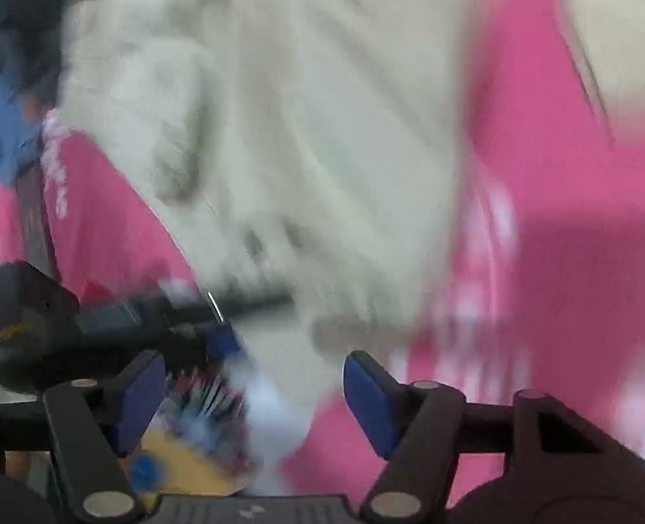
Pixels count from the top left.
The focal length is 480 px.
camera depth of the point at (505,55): 9.5in
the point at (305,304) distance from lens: 13.6in
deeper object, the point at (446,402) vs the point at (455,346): the point at (455,346)
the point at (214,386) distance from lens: 15.9in
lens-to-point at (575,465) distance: 2.6in
